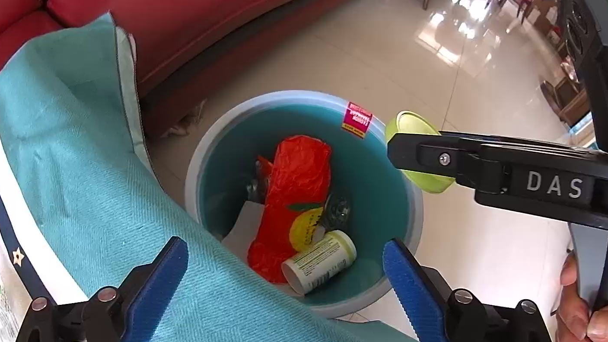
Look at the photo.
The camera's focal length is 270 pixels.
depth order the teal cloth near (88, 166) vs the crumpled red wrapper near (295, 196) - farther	the crumpled red wrapper
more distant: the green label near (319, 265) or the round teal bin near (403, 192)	the green label
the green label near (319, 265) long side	0.10 m
